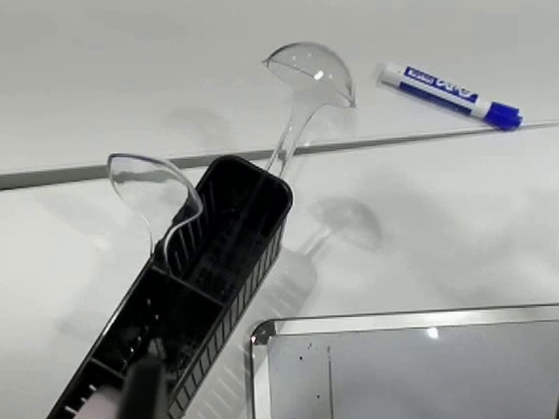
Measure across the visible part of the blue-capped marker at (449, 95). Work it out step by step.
Real size ≈ 12.5 cm
Edge pixels: (381, 69), (520, 123)
Size in pixels = √((520 − 381)² + (123 − 69)²) = 149 px
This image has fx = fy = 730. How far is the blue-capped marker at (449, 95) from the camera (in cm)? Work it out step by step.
Distance from the camera = focal length × real size ÷ size in pixels = 730 × 12.5 ÷ 149 = 61.2 cm
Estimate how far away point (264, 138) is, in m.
0.623
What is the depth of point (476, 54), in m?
0.639
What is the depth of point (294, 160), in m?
0.617
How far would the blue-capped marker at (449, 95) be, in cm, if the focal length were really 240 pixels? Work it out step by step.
Distance from the camera = focal length × real size ÷ size in pixels = 240 × 12.5 ÷ 149 = 20.1 cm
